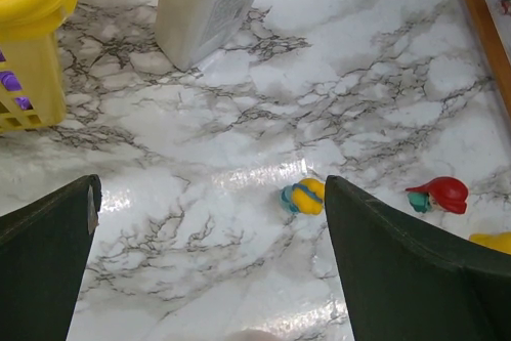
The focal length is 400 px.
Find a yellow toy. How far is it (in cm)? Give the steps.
Position in the image: (303, 197)
Edges: (302, 180), (302, 212)
Size in pixels = 212 - 180 = 32 px
Physical size ≈ 2.6 cm
Depth = focal length · physical size / size in pixels = 400 · 2.6 / 32 = 32.5 cm
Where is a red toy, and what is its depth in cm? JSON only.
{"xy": [446, 192], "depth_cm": 36.4}
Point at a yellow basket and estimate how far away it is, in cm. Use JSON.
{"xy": [14, 11], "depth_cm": 11.7}
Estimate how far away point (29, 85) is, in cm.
21.8
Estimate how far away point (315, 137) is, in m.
0.397
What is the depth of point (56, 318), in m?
0.113
